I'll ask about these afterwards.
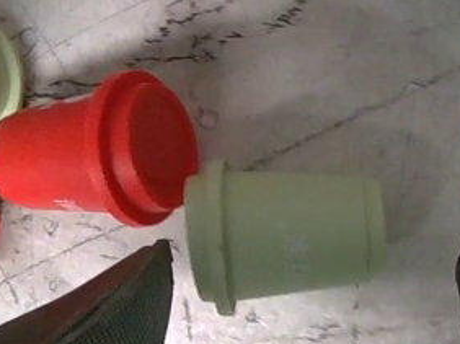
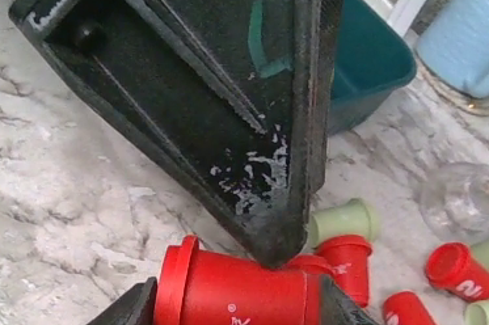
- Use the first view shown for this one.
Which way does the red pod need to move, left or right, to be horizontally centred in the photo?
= right
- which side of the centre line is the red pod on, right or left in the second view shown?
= right
